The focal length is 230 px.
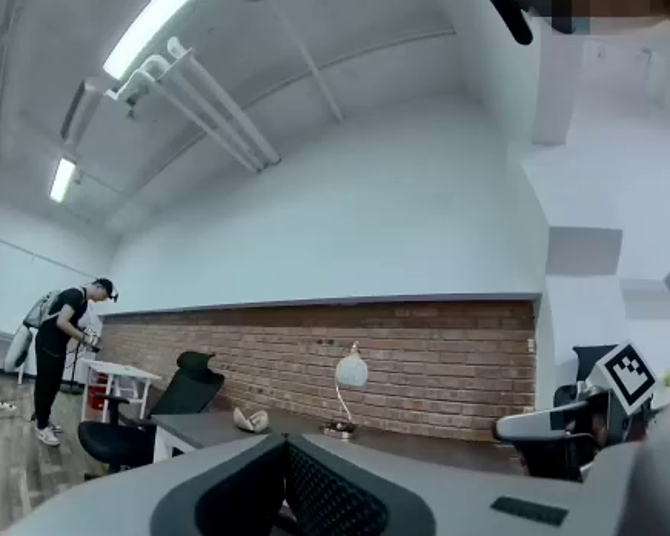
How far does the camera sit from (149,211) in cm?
307.8

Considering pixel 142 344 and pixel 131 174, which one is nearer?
pixel 142 344

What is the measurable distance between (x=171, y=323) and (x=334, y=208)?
6.625 feet

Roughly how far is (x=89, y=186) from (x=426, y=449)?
4.892 m

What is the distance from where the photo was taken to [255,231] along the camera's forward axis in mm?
1828

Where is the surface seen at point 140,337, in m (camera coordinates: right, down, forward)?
(-2.429, 0.795, 2.174)

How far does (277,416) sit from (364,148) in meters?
1.922

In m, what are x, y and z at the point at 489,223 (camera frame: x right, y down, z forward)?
(0.817, -0.256, 1.189)

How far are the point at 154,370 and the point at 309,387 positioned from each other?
189.4 cm

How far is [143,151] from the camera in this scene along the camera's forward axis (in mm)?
2190

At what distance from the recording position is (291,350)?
4.608ft

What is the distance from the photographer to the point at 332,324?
139.6cm

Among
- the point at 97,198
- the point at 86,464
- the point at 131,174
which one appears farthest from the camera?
the point at 97,198

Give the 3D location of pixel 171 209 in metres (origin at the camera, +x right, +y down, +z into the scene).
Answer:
(-2.300, -0.957, 2.858)

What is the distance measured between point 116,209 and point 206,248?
111.09 inches

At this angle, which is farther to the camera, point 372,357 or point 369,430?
point 372,357

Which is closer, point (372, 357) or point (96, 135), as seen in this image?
point (372, 357)

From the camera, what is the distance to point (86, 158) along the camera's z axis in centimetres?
192.4

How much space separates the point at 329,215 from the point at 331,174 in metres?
0.402

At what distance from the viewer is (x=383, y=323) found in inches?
51.04

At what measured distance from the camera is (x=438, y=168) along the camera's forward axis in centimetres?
145.0

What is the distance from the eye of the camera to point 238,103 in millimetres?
1933

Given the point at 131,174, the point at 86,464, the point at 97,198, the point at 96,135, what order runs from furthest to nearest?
1. the point at 97,198
2. the point at 131,174
3. the point at 96,135
4. the point at 86,464
